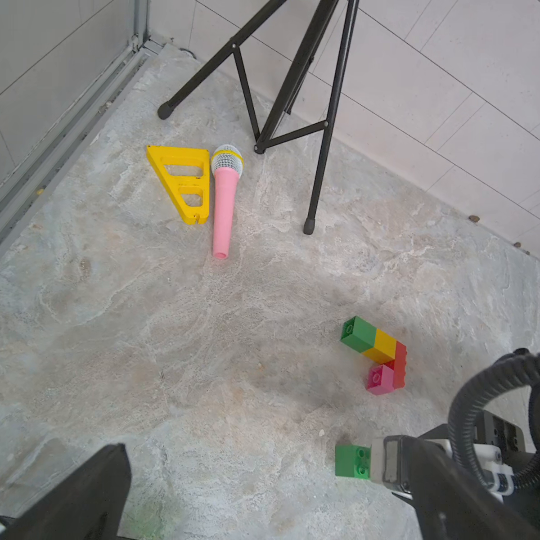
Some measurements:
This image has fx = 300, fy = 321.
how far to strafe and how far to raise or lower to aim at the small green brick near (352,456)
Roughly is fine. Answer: 9 cm to the right, 23 cm down
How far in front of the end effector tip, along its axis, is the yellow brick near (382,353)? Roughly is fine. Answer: 28 cm
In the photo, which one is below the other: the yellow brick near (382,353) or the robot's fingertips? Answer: The robot's fingertips
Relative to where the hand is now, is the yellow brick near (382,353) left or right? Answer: Right
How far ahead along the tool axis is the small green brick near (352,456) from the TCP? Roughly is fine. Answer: 16 cm
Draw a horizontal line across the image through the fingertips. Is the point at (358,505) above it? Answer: No
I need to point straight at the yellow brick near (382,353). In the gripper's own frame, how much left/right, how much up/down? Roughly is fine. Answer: 16 cm to the right, 19 cm down
